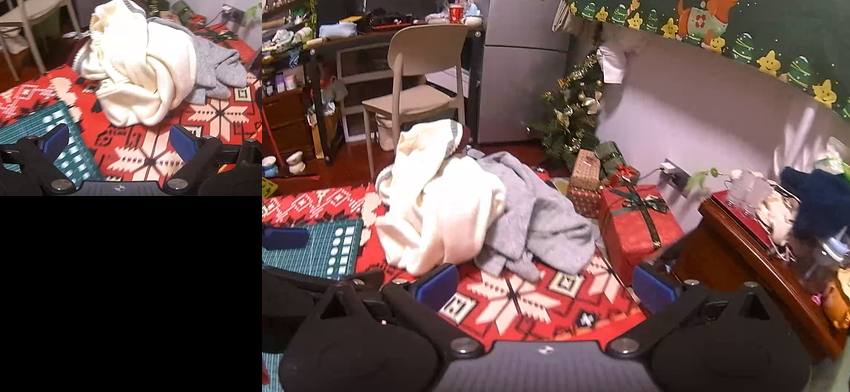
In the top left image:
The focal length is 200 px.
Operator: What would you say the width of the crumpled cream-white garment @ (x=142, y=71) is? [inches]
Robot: 6.0 inches
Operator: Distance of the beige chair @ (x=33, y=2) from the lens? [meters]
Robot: 1.001 meters
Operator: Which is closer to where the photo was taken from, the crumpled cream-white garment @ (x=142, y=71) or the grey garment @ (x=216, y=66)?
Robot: The crumpled cream-white garment
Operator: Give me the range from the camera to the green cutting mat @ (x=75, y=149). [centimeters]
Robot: 24.9 centimeters
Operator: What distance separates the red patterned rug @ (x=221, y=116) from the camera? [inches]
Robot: 10.4 inches
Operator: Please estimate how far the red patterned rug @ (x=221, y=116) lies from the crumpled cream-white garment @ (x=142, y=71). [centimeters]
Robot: 14.3 centimeters
